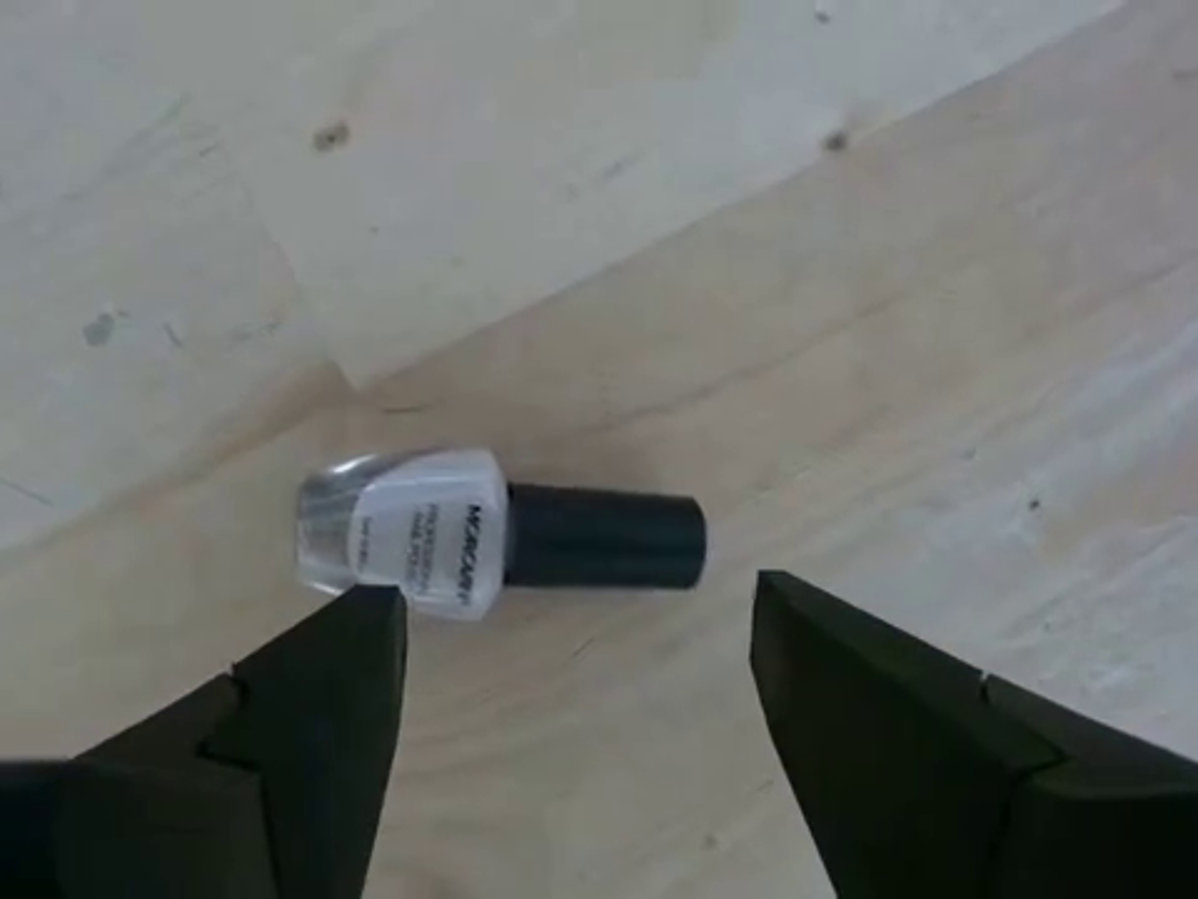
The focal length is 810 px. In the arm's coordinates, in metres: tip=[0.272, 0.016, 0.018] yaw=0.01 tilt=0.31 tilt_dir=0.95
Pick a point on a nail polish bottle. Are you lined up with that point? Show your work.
Nail polish bottle: pixel (408, 530)
Spot straight below the gripper: (550, 574)
Gap right in the image ≈ -0.022 m
Gap up in the image ≈ 0.007 m
Image right, in the arm's axes = (cos(yaw), sin(yaw)) = (cos(0.01), sin(0.01)) = (1.000, 0.010)
Image up, in the arm's axes = (-sin(yaw), cos(yaw)) = (-0.010, 1.000)
Move = gap right * image right + gap up * image up = -0.022 * (1.000, 0.010) + 0.007 * (-0.010, 1.000) = (-0.022, 0.007) m
New position = tip + move = (0.272, 0.016) + (-0.022, 0.007) = (0.250, 0.023) m
Distance to move = sqrt((-0.022)^2 + 0.007^2) = 0.023 m
Lined up (within 0.02 m)? 0.023 >= 0.02, so no
